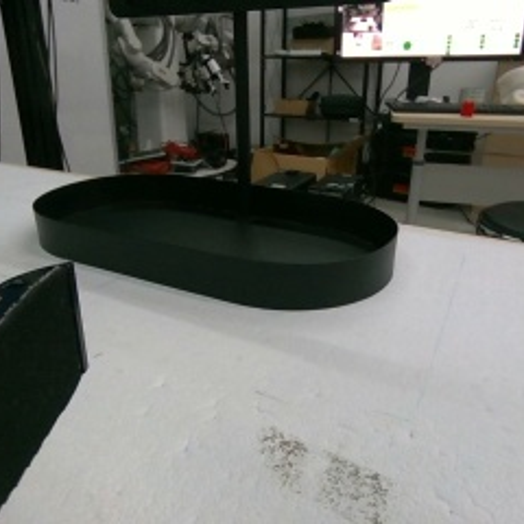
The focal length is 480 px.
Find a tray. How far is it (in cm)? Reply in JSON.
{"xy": [221, 241], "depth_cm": 38.4}
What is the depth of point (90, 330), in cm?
25.7
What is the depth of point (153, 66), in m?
2.786
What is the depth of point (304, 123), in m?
3.146
